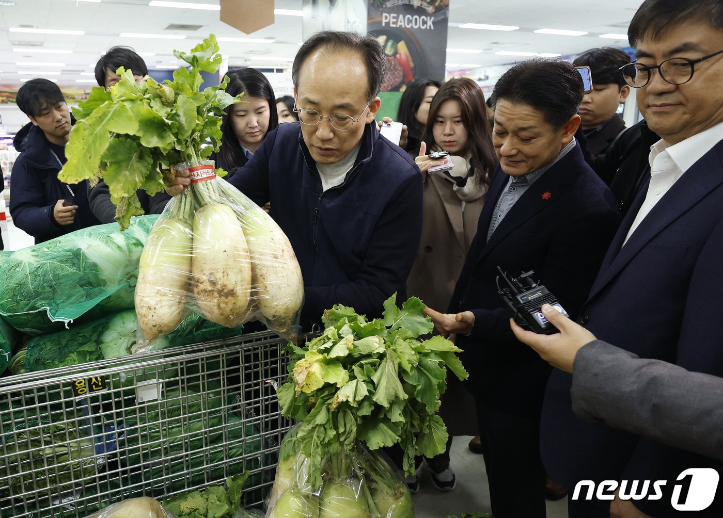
What depth would a depth sensor at the camera report for the person wearing glasses in crowd at [338, 180]?
It's roughly 1.67m from the lens.
How far off is the clear plastic bag of radish at [216, 263] from whoever took this picture?
I'd say 1.29m.
Give the depth of the point at [207, 410] relative to the camera.
The depth is 1.42m.
What distance separates the man's eyeglasses at [333, 119] from the camera?
The depth is 1.54m.
